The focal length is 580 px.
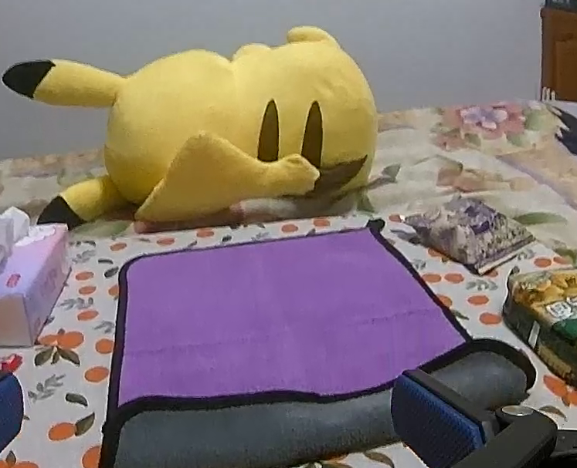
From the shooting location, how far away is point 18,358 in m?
0.44

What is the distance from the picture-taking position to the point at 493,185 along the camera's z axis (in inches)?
34.11

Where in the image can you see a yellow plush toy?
(237,137)

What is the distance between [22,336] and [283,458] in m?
0.26

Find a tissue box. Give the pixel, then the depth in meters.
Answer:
(5, 287), 0.449 meters

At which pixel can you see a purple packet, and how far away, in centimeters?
(469, 230), 61.2 centimeters

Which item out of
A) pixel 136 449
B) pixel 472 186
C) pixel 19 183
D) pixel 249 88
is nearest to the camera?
pixel 136 449

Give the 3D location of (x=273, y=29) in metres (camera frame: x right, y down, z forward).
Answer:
(-0.038, -0.652, 1.758)

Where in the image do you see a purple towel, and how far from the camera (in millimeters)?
(276, 311), 520 millimeters

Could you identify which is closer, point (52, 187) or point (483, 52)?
point (52, 187)

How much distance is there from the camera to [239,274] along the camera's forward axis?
586 millimetres

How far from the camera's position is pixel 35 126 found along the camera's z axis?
5.654 feet

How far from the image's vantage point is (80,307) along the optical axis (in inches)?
20.98

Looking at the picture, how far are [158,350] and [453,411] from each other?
1.236 feet

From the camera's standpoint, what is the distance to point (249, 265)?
601 millimetres

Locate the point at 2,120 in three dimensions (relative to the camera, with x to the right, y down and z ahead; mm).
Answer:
(-925, -379, 1692)

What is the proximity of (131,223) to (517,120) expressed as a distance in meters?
0.81

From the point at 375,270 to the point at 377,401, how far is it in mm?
218

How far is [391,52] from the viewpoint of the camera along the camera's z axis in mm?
1852

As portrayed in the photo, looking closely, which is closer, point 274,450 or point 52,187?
point 274,450

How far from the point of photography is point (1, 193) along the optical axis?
89.3cm
